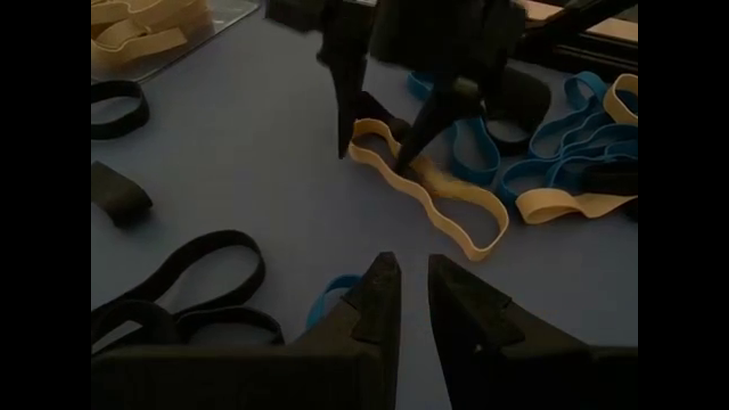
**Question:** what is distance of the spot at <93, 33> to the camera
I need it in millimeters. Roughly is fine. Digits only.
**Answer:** 370

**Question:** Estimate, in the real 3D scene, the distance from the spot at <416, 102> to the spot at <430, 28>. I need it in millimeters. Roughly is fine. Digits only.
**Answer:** 182

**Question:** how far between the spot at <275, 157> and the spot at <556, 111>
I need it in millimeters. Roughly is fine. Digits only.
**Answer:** 265

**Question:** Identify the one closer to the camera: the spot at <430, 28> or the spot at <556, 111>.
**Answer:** spot at <430, 28>

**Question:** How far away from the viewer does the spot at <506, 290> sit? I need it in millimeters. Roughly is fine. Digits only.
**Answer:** 227

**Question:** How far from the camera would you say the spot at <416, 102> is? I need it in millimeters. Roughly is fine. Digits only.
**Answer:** 352

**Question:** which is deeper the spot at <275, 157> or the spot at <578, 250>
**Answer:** spot at <275, 157>

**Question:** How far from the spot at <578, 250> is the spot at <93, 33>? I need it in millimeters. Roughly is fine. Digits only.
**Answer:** 473

